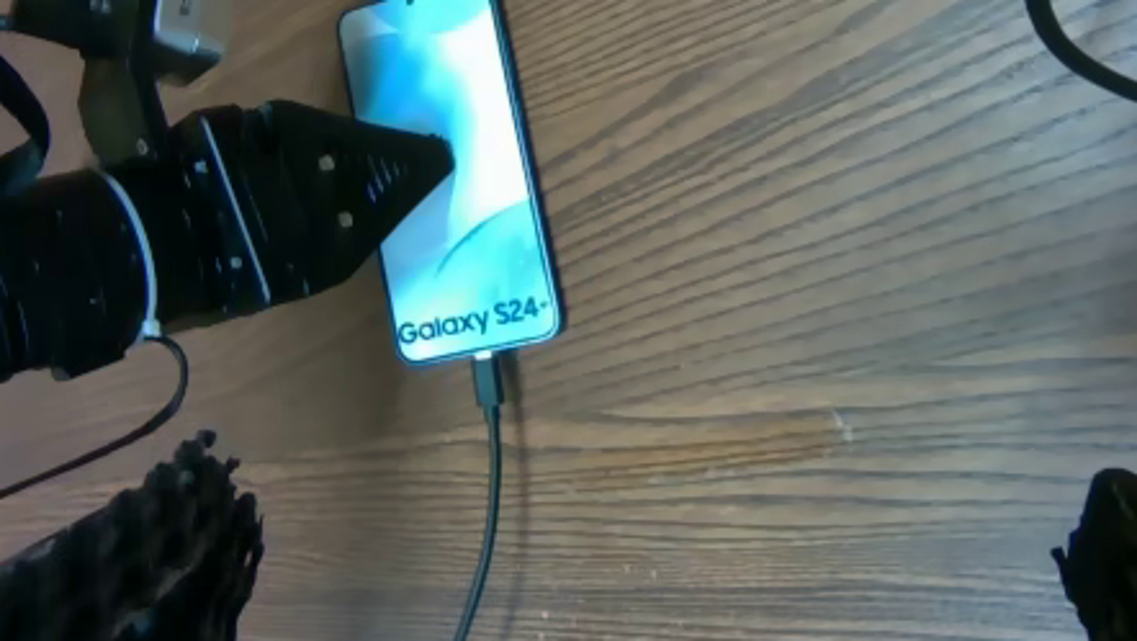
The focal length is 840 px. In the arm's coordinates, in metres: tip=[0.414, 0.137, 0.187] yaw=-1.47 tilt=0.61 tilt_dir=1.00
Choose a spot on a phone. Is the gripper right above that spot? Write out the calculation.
Phone: pixel (469, 274)
Where the gripper would land: (976, 281)
Gap right in the image ≈ -0.209 m
Gap up in the image ≈ -0.013 m
Image right, in the arm's axes = (cos(yaw), sin(yaw)) = (cos(-1.47), sin(-1.47)) = (0.101, -0.995)
Image up, in the arm's axes = (-sin(yaw), cos(yaw)) = (0.995, 0.101)
Move = gap right × image right + gap up × image up = -0.209 × (0.101, -0.995) + (-0.013) × (0.995, 0.101) = (-0.034, 0.207) m
Target = tip + move = (0.414, 0.137) + (-0.034, 0.207) = (0.380, 0.344) m
Length of the move = √((-0.034)² + 0.207²) = 0.210 m
Lined up (within 0.02 m)? 0.210 ≥ 0.02, so no
